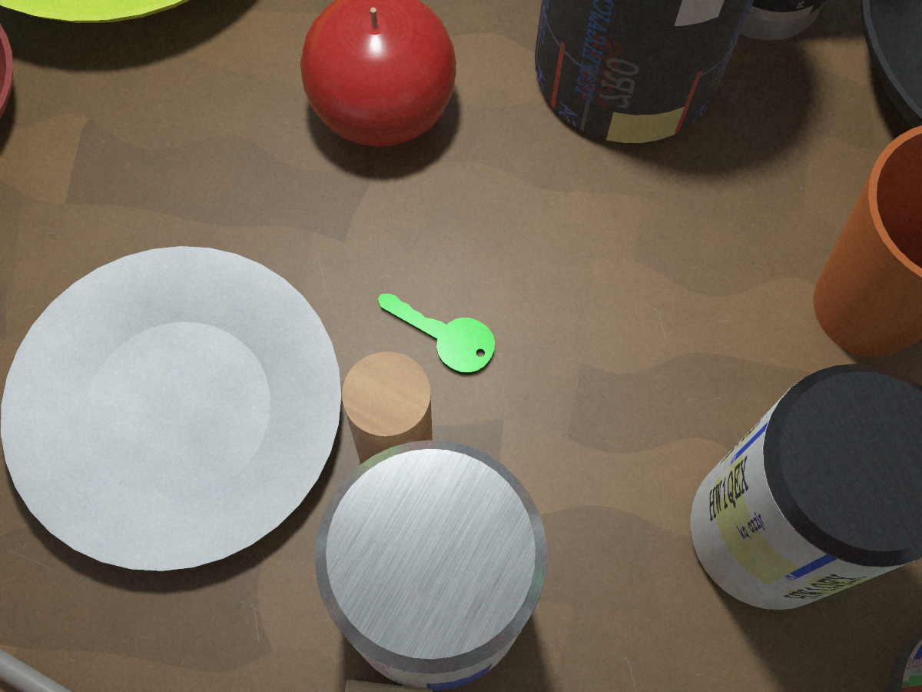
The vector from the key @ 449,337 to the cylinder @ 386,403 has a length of 10.4 cm.
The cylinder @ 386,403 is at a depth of 39.1 cm.
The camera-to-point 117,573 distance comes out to 45.7 cm.
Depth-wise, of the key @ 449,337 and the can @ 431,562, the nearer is the can.
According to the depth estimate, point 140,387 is 48.0 cm from the camera.
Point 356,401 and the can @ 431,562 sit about 6.8 cm from each other.
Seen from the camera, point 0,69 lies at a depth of 51.9 cm.
